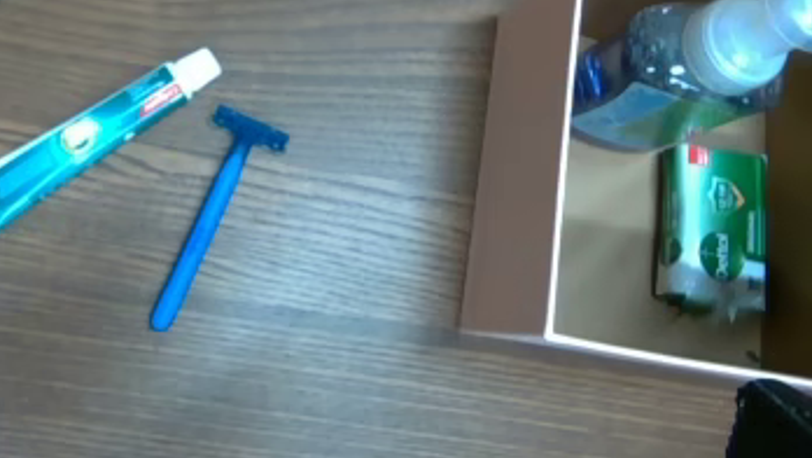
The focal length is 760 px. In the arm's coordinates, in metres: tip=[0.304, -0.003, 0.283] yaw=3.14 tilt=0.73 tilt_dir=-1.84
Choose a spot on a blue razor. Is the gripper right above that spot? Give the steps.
Blue razor: pixel (253, 134)
Going straight down, the gripper lands at: (223, 347)
Gap right in the image ≈ 0.009 m
Gap up in the image ≈ 0.106 m
Image right, in the arm's axes = (cos(yaw), sin(yaw)) = (cos(3.14), sin(3.14)) = (-1.000, 0.002)
Image up, in the arm's axes = (-sin(yaw), cos(yaw)) = (-0.002, -1.000)
Move = gap right × image right + gap up × image up = 0.009 × (-1.000, 0.002) + 0.106 × (-0.002, -1.000) = (-0.009, -0.106) m
Target = tip + move = (0.304, -0.003) + (-0.009, -0.106) = (0.295, -0.109) m
Distance to move = √((-0.009)² + (-0.106)²) = 0.106 m
Lined up (within 0.02 m)? 0.106 ≥ 0.02, so no
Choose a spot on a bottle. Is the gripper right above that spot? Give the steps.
Bottle: pixel (682, 75)
Going straight down, the gripper lands at: (223, 347)
Gap right in the image ≈ 0.191 m
Gap up in the image ≈ 0.121 m
Image right, in the arm's axes = (cos(yaw), sin(yaw)) = (cos(3.14), sin(3.14)) = (-1.000, 0.002)
Image up, in the arm's axes = (-sin(yaw), cos(yaw)) = (-0.002, -1.000)
Move = gap right × image right + gap up × image up = 0.191 × (-1.000, 0.002) + 0.121 × (-0.002, -1.000) = (-0.191, -0.121) m
Target = tip + move = (0.304, -0.003) + (-0.191, -0.121) = (0.113, -0.124) m
Distance to move = √((-0.191)² + (-0.121)²) = 0.226 m
Lined up (within 0.02 m)? 0.226 ≥ 0.02, so no
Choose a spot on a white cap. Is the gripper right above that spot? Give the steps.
White cap: pixel (745, 31)
Going straight down, the gripper lands at: (223, 347)
Gap right in the image ≈ 0.201 m
Gap up in the image ≈ 0.132 m
Image right, in the arm's axes = (cos(yaw), sin(yaw)) = (cos(3.14), sin(3.14)) = (-1.000, 0.002)
Image up, in the arm's axes = (-sin(yaw), cos(yaw)) = (-0.002, -1.000)
Move = gap right × image right + gap up × image up = 0.201 × (-1.000, 0.002) + 0.132 × (-0.002, -1.000) = (-0.201, -0.132) m
Target = tip + move = (0.304, -0.003) + (-0.201, -0.132) = (0.103, -0.135) m
Distance to move = √((-0.201)² + (-0.132)²) = 0.240 m
Lined up (within 0.02 m)? 0.240 ≥ 0.02, so no
